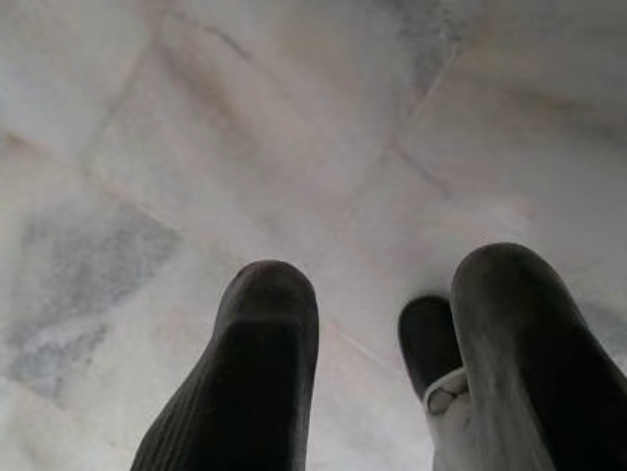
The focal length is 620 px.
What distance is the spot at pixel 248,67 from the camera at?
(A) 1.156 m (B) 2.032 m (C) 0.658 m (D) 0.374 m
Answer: (C)
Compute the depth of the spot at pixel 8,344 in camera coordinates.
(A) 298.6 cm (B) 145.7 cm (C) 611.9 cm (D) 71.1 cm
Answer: (D)
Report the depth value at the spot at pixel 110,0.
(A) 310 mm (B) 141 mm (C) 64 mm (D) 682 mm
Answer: (D)
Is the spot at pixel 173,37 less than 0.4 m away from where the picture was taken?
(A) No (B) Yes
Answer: (A)
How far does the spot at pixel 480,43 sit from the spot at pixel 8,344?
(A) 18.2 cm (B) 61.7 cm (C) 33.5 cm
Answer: (B)
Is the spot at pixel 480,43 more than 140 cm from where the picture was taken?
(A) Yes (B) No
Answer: (B)
